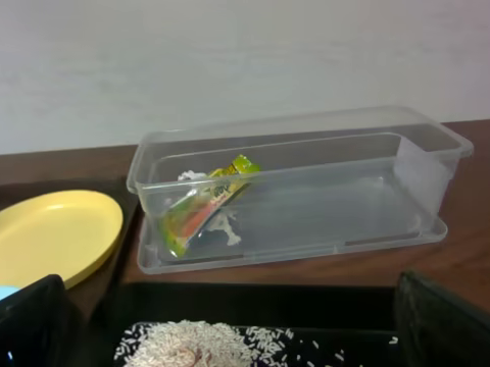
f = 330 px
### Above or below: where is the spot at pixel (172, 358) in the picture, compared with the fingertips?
Below

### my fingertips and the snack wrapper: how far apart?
24.3 cm

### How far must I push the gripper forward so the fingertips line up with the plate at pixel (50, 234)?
26.3 cm

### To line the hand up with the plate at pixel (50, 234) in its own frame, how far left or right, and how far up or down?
Left 21.1 cm, down 15.3 cm

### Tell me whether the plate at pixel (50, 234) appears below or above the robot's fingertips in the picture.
Above

